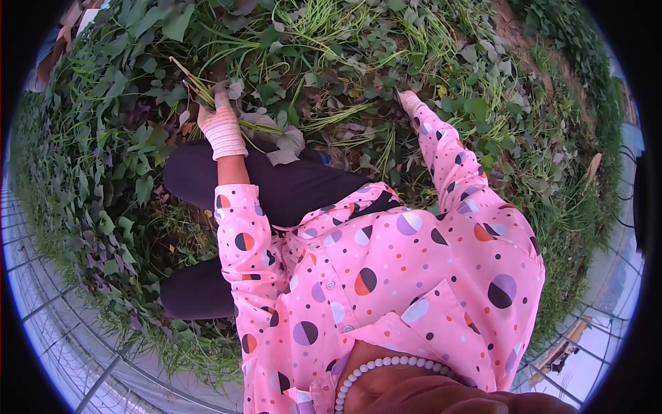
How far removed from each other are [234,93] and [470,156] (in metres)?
0.471

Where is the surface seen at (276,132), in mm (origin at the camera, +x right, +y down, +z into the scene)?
(-112, -164, 450)

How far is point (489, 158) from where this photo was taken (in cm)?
55.1

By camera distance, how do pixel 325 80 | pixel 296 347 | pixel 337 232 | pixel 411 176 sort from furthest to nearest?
pixel 411 176
pixel 325 80
pixel 337 232
pixel 296 347

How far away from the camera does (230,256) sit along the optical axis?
31.9cm

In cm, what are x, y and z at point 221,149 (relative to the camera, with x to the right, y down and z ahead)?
(-16.1, -8.4, 28.9)

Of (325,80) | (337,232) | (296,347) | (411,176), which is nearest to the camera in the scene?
(296,347)

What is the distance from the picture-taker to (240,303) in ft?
0.958

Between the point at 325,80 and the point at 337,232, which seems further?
the point at 325,80

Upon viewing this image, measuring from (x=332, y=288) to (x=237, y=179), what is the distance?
8.44 inches

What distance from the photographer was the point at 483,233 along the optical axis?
0.176 m

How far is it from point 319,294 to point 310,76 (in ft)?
1.840

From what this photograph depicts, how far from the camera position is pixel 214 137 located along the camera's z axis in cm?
28.1

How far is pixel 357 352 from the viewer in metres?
0.177

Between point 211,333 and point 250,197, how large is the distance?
691 millimetres

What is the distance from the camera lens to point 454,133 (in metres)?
0.398

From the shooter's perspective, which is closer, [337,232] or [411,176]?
[337,232]

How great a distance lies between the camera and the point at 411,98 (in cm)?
47.0

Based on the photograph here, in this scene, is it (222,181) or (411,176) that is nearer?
(222,181)

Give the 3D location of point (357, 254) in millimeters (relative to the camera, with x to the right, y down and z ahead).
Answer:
(38, 62, 258)

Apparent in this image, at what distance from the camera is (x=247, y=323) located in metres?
0.266

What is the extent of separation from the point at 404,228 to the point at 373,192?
0.611 ft

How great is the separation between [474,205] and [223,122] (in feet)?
1.205
